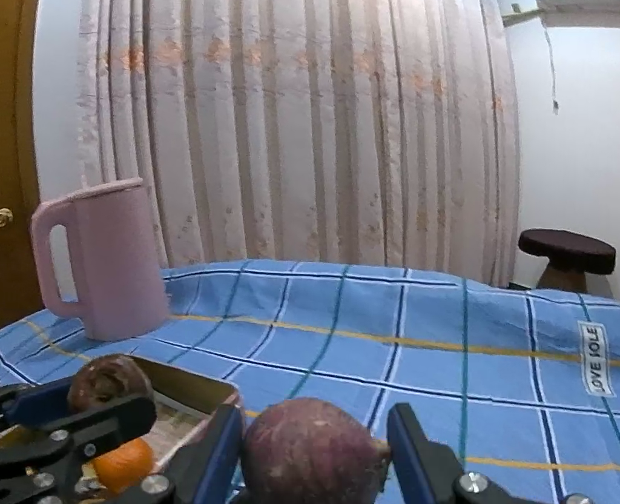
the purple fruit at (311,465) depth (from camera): 0.1 m.
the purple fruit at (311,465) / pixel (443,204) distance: 1.9 m.
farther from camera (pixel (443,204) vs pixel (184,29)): Pixel (443,204).
